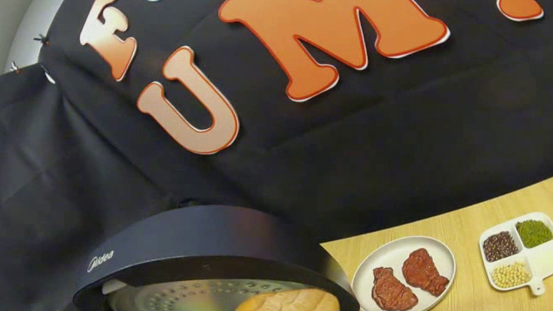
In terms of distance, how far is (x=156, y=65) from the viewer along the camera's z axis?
0.59 m

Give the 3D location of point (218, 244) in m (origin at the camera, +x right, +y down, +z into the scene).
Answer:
(-0.027, 0.047, 0.117)

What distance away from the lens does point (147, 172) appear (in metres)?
0.78

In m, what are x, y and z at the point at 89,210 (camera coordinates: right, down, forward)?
(-0.726, 0.218, 0.835)

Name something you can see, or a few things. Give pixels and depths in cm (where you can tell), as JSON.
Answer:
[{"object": "cooker lid", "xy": [209, 278], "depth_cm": 11.7}, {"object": "divided dish", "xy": [522, 254]}, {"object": "plate", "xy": [403, 277], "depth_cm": 41.8}]

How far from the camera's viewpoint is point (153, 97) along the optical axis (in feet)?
2.11

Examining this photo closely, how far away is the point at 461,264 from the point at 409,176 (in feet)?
0.81

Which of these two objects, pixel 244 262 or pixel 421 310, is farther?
pixel 421 310

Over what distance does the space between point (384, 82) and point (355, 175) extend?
24.2cm

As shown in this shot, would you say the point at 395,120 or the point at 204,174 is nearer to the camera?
the point at 395,120

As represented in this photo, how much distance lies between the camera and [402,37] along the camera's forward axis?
0.41 m

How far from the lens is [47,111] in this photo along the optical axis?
74.7cm

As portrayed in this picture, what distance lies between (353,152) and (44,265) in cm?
109.8

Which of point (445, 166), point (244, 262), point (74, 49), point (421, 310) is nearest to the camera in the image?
point (244, 262)

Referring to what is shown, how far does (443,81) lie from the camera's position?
0.42m

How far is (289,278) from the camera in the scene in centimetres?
12.6

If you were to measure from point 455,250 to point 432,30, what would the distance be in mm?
477

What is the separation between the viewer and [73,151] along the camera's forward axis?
81.6 cm
